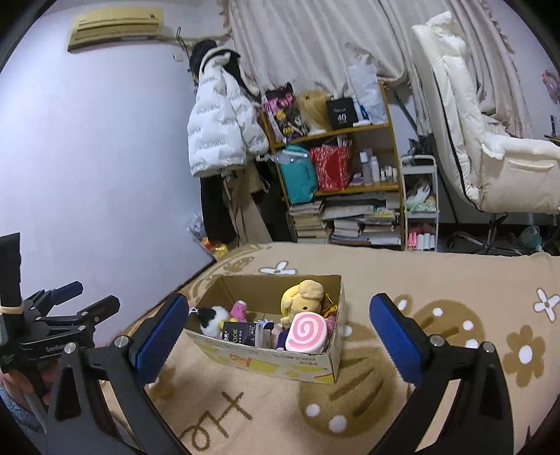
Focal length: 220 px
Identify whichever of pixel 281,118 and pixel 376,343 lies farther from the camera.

pixel 281,118

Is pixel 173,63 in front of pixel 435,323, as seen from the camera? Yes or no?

no

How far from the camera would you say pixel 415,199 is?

around 0.949 m

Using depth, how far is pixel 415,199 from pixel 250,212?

around 0.964 m

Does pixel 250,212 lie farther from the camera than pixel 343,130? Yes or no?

yes

